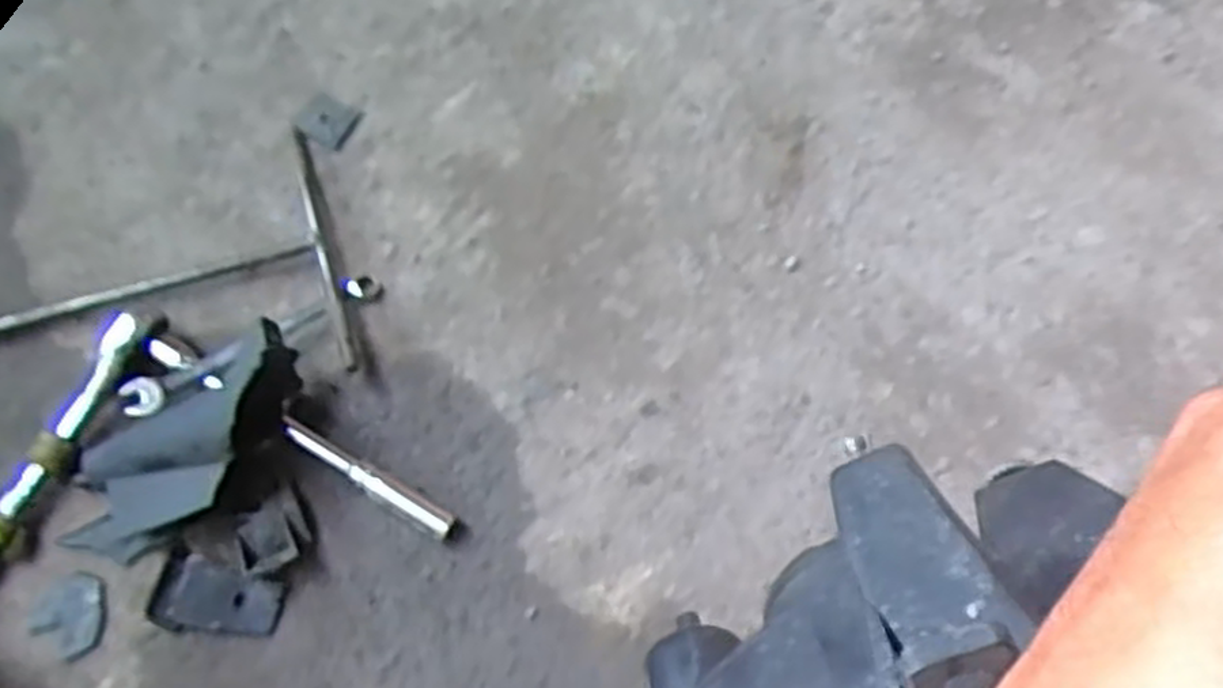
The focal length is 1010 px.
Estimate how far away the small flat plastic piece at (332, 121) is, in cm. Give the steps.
Edges: (302, 107), (349, 135)
Physical size ≈ 3.6 cm
Apparent size = √((349 − 302)² + (135 − 107)²) = 55 px
Depth = focal length × physical size ÷ apparent size = 1010 × 3.6 ÷ 55 = 66.1 cm
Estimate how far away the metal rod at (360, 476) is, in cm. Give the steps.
Edges: (283, 426), (453, 531)
Physical size ≈ 11.2 cm
Apparent size = √((453 − 283)² + (531 − 426)²) = 200 px
Depth = focal length × physical size ÷ apparent size = 1010 × 11.2 ÷ 200 = 56.6 cm
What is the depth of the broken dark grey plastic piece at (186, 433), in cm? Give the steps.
Edges: (58, 541), (295, 361)
Physical size ≈ 16.7 cm
Apparent size = √((295 − 58)² + (541 − 361)²) = 298 px
Depth = focal length × physical size ÷ apparent size = 1010 × 16.7 ÷ 298 = 56.6 cm
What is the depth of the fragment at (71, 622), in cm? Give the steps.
Edges: (68, 575), (68, 662)
Physical size ≈ 4.7 cm
Apparent size = 662 − 575 = 87 px
Depth = focal length × physical size ÷ apparent size = 1010 × 4.7 ÷ 87 = 54.6 cm
